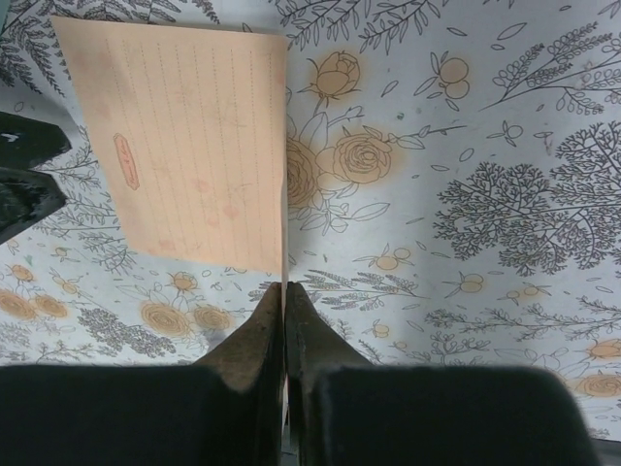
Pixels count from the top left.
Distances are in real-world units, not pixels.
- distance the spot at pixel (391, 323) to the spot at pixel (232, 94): 6.7 in
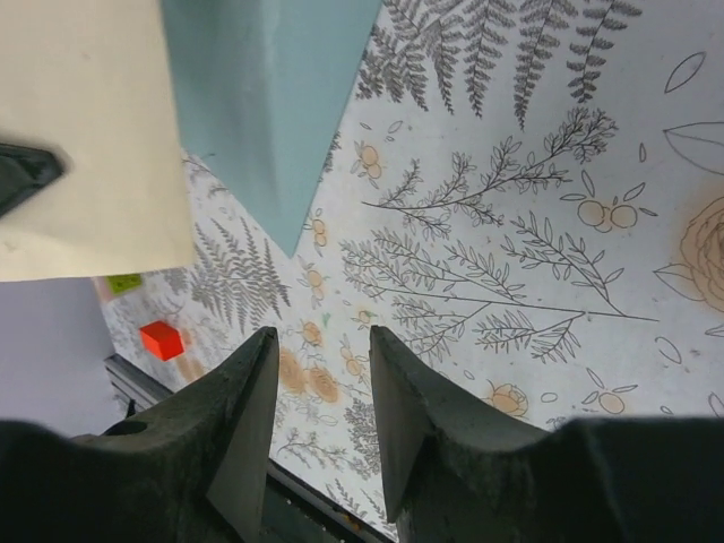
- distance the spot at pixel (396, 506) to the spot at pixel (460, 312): 5.9 in
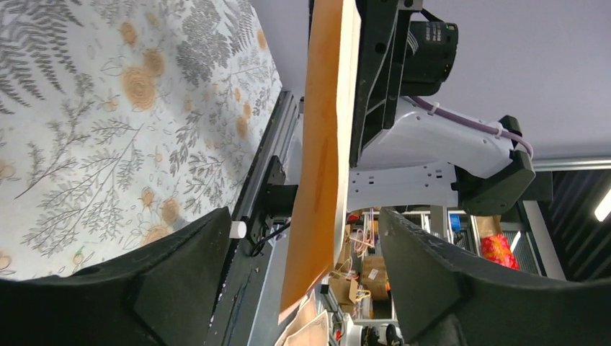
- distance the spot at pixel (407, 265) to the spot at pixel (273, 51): 27.2 in
